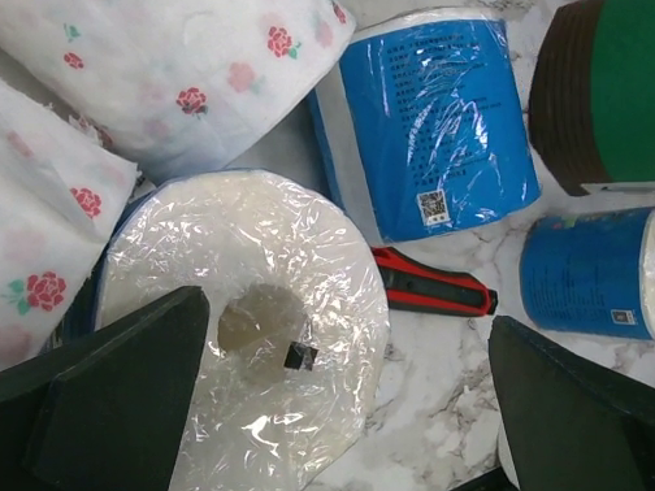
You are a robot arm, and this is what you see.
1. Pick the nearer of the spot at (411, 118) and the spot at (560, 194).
spot at (411, 118)
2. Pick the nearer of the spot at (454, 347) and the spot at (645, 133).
spot at (645, 133)
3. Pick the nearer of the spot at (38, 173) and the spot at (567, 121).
spot at (38, 173)
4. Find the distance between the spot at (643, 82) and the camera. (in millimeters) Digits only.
241
